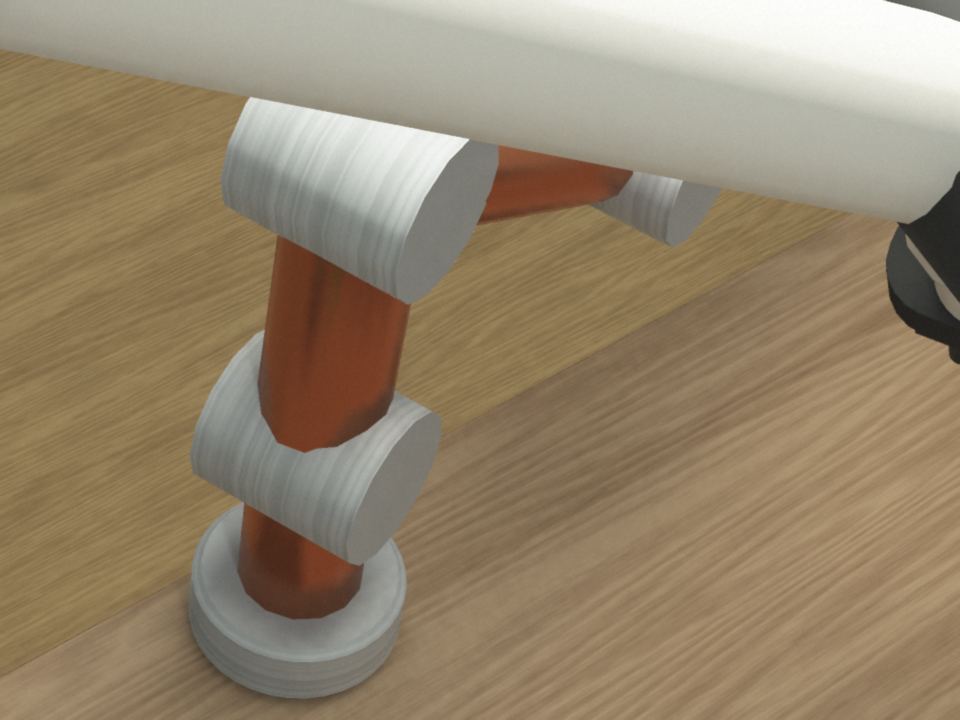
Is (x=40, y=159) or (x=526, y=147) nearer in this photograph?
(x=526, y=147)

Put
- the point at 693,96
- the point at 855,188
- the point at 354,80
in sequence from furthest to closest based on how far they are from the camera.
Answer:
the point at 855,188
the point at 693,96
the point at 354,80

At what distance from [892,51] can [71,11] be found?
0.263 meters

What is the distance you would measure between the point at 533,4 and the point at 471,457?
0.576 m

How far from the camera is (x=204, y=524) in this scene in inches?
82.79

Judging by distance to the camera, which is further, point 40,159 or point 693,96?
point 40,159

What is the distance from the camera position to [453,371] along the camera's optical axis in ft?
7.377

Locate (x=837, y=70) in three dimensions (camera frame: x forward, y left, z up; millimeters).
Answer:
(790, -106, 86)

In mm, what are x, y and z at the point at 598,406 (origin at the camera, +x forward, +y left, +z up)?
(1323, -59, -23)

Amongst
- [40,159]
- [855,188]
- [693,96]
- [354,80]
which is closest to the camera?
[354,80]

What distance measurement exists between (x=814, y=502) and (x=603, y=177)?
0.915 ft

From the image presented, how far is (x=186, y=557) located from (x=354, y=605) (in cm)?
92.0

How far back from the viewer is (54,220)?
7.569ft

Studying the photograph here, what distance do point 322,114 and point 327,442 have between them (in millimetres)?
157

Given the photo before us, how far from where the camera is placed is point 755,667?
122.6cm

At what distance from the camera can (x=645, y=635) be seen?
1230mm

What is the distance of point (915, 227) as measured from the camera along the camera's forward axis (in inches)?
33.44

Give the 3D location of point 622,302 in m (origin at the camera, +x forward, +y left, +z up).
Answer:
(2.330, -0.124, 0.050)

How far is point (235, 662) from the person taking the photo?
116.9 cm

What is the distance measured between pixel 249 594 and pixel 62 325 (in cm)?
109.1

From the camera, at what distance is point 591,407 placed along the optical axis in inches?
52.06

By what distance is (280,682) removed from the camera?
1.168 metres
